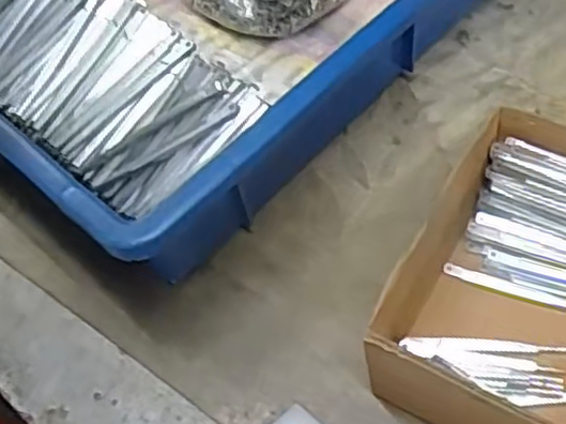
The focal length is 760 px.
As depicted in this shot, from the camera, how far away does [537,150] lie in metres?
0.39

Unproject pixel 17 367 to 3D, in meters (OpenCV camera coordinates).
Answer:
(-0.135, 0.079, 0.425)

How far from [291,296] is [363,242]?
0.05 meters

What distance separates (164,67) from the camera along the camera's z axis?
1.350 ft

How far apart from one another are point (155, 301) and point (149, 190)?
0.215ft

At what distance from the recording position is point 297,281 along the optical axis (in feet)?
1.41

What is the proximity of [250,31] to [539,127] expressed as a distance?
0.676ft

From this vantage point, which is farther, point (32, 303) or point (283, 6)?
point (283, 6)

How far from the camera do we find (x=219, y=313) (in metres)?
0.42

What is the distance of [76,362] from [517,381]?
225mm

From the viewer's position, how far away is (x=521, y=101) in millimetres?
471

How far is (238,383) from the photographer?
398 millimetres

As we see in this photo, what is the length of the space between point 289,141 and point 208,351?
11.7 centimetres

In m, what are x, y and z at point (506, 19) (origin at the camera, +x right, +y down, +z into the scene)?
(0.153, -0.132, 0.502)

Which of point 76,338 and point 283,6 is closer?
point 76,338

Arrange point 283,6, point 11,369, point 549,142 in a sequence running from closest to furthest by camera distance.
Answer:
1. point 549,142
2. point 11,369
3. point 283,6

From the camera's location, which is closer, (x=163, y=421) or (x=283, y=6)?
(x=163, y=421)

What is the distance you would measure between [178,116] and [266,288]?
0.346 ft

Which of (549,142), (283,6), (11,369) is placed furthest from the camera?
(283,6)

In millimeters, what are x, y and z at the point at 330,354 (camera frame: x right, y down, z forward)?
(26, 74, 405)

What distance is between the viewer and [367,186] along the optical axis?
0.45 metres

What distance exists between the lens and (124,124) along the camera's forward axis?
0.41 meters

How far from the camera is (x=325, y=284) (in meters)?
0.43
